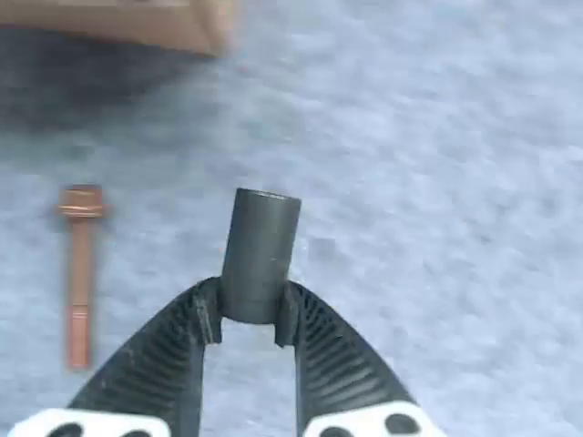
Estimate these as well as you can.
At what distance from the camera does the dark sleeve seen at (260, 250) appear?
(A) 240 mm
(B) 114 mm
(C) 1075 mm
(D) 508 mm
B

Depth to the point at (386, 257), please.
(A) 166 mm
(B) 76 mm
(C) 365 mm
A

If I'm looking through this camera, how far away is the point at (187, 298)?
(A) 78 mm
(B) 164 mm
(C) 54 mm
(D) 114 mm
D

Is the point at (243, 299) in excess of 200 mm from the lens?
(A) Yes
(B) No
B

